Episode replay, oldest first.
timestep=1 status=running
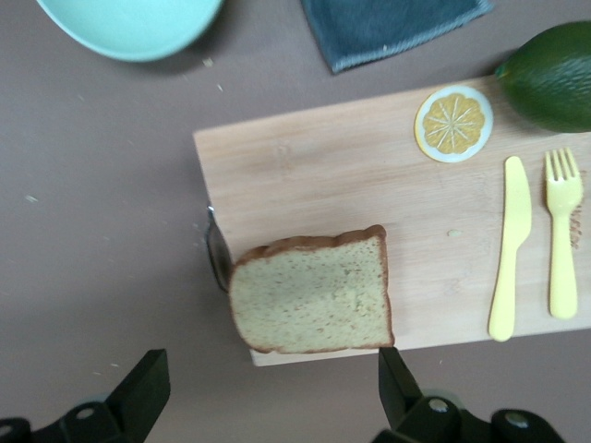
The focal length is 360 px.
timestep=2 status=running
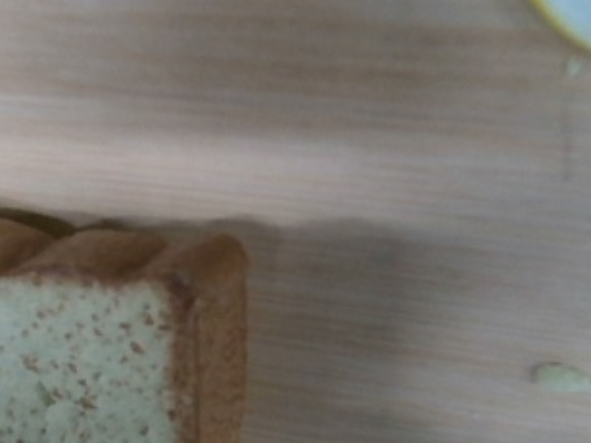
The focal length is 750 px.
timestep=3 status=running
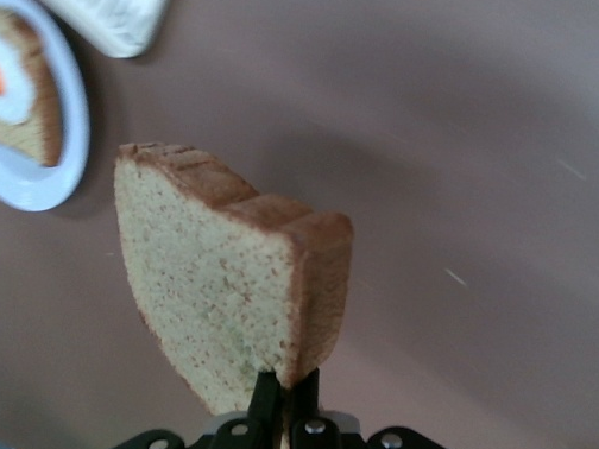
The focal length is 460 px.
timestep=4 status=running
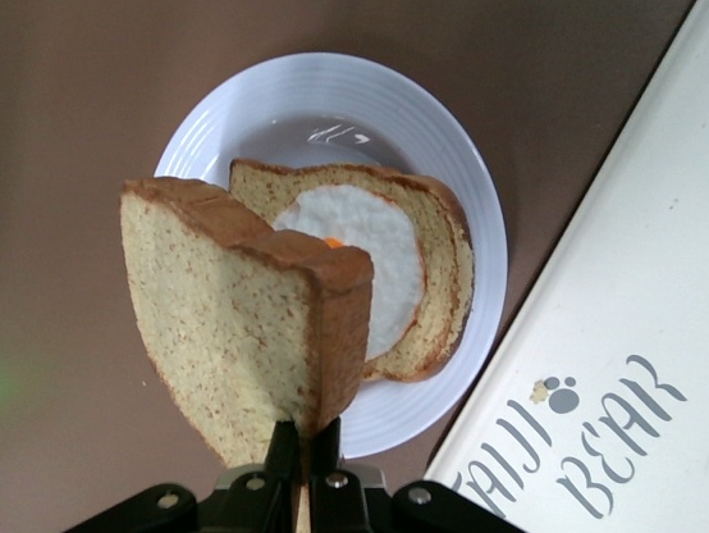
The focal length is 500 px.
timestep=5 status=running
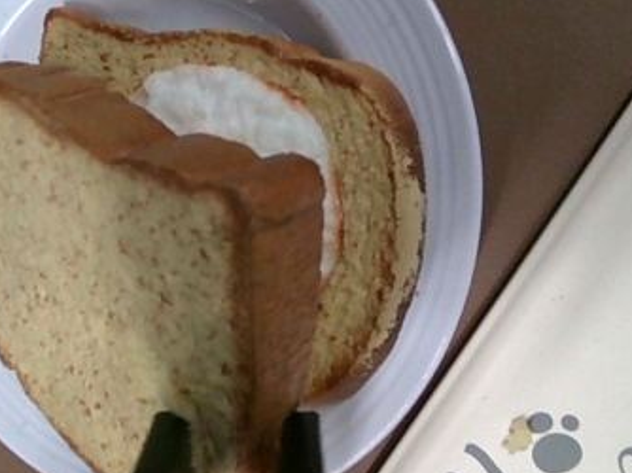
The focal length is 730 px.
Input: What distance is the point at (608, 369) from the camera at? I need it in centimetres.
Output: 22.5 centimeters
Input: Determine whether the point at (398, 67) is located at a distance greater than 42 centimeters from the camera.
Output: no
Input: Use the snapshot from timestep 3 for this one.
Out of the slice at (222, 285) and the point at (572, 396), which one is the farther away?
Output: the point at (572, 396)
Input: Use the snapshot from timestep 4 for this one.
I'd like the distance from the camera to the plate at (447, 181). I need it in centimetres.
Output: 23.9 centimeters
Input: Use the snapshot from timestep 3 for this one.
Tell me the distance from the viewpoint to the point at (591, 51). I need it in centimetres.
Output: 26.0 centimeters
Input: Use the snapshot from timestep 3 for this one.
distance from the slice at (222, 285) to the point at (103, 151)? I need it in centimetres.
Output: 37.6 centimeters
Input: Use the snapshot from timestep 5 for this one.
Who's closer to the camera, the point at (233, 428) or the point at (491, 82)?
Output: the point at (233, 428)
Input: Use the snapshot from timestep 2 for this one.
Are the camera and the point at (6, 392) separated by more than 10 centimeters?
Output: yes
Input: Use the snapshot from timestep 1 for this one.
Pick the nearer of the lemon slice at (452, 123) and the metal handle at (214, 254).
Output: the lemon slice
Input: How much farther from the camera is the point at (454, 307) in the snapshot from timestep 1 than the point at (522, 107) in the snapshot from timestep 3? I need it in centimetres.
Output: 4.8 centimeters
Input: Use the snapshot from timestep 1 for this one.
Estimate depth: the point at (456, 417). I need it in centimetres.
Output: 9.8 centimeters
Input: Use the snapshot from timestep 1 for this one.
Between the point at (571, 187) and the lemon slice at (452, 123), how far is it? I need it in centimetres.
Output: 11.0 centimeters
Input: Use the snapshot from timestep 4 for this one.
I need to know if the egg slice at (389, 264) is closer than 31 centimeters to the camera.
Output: yes
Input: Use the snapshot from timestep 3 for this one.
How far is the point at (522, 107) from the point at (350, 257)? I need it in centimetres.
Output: 20.8 centimeters
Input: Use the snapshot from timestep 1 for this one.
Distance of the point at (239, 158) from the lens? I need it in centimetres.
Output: 29.6 centimeters
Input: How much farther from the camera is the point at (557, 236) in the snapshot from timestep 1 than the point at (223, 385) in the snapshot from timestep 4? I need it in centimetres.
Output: 13.5 centimeters
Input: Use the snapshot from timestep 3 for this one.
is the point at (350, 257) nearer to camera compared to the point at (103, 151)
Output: yes
